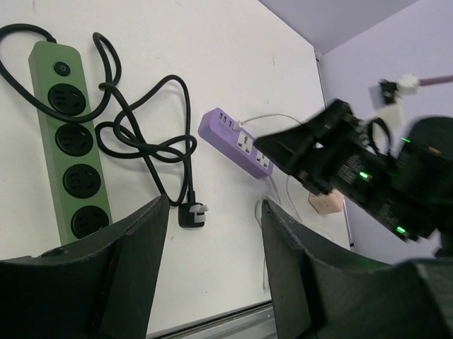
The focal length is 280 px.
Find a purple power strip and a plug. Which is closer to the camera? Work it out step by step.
Purple power strip: pixel (235, 144), depth: about 46.3 cm
Plug: pixel (191, 212), depth: about 38.4 cm
Compare the depths: 38.4 < 46.3
Answer: plug
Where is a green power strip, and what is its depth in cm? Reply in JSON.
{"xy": [71, 151], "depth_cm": 28.5}
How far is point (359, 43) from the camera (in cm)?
85.7
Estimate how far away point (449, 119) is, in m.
0.224
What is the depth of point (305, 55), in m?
0.826
